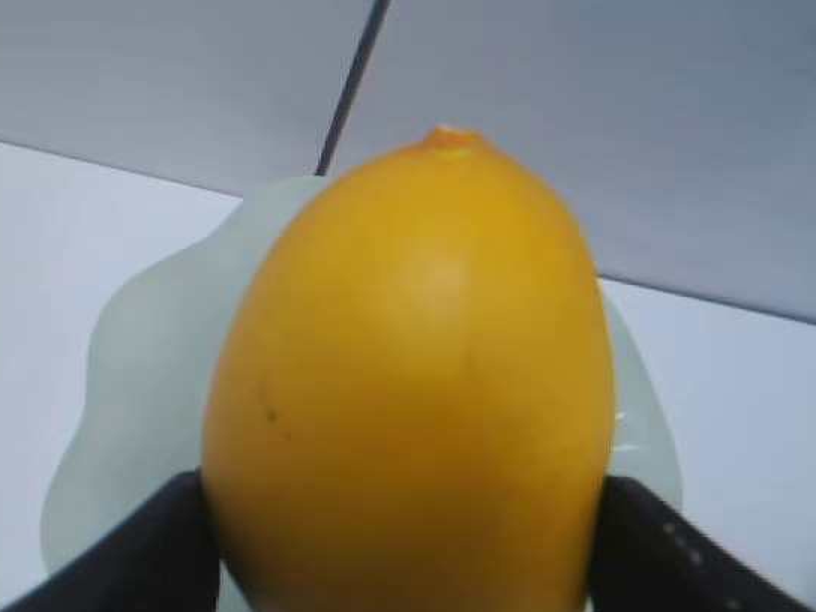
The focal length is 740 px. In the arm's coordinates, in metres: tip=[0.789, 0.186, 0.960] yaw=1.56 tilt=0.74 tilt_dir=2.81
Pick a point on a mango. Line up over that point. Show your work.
Mango: pixel (410, 432)
Spot straight below the gripper: (400, 525)
Gap right in the image ≈ -0.009 m
Gap up in the image ≈ 0.008 m
Image right, in the arm's axes = (cos(yaw), sin(yaw)) = (cos(1.56), sin(1.56)) = (0.011, 1.000)
Image up, in the arm's axes = (-sin(yaw), cos(yaw)) = (-1.000, 0.011)
Move = gap right · image right + gap up · image up = -0.009 · (0.011, 1.000) + 0.008 · (-1.000, 0.011) = (-0.008, -0.009) m
Goal = tip + move = (0.789, 0.186) + (-0.008, -0.009) = (0.781, 0.177) m
Length of the move = √((-0.008)² + (-0.009)²) = 0.012 m
Already lined up (within 0.02 m)? 0.012 < 0.02, so yes
